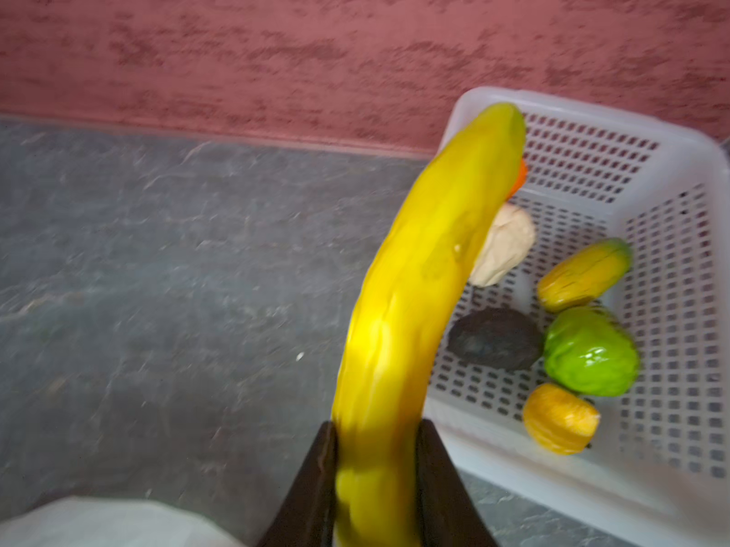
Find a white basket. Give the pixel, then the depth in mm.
696,156, 295 mm
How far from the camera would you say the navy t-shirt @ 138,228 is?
not found
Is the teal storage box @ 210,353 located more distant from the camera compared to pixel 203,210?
can't see any teal storage box
